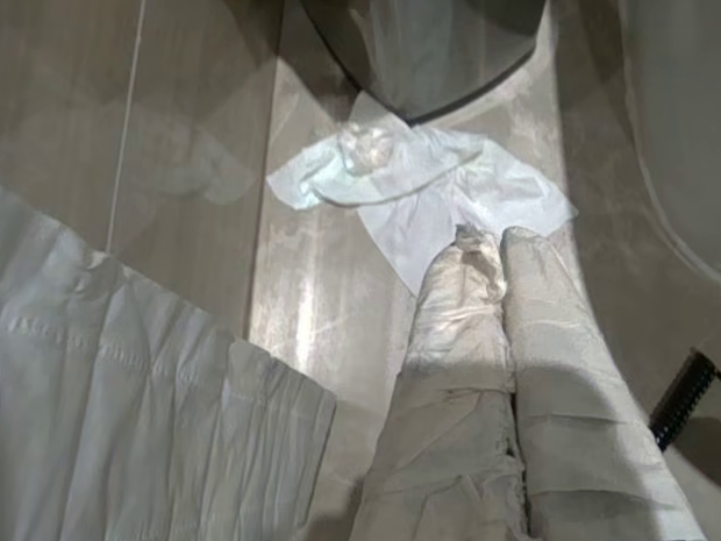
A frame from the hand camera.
<question>Tell me: the point at (345, 77) or the point at (64, 344), which is nearer the camera?</question>
<answer>The point at (64, 344).</answer>
<question>Tell me if the point at (266, 212) is nearer to the camera than 1000mm.</question>
<answer>Yes.</answer>
<question>Depth estimate for the point at (509, 212), please.</question>
<answer>682mm.</answer>
<question>how far away is the point at (534, 206) from the camera in this shot</question>
<answer>683mm.</answer>
<question>What's the camera depth reading for the point at (678, 198)?</question>
<answer>625mm.</answer>
<question>How far does the camera sit from the point at (572, 139)?</question>
<answer>697mm.</answer>
